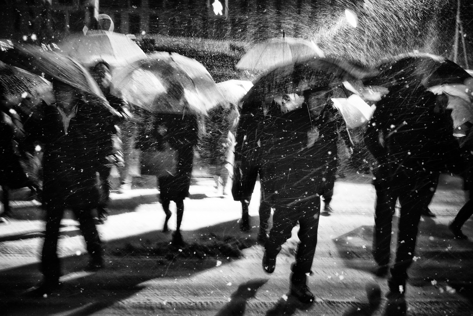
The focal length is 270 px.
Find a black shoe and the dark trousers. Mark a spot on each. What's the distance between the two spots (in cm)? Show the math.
Black shoe: at (43, 289), depth: about 218.7 cm
Dark trousers: at (407, 220), depth: about 228.3 cm
Gap across the image: about 309.8 cm
Depth gap = 228.3 - 218.7 = 9.6 cm
Distance = sqrt(gap across the image^2 + depth gap^2) = sqrt(309.8^2 + 9.6^2) = 309.9 cm
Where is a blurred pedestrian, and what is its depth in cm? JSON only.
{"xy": [406, 172], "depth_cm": 222.8}
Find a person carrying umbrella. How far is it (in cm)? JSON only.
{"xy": [297, 179], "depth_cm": 219.7}
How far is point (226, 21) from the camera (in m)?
2.140
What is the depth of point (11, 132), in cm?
216.3
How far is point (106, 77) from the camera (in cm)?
212.4
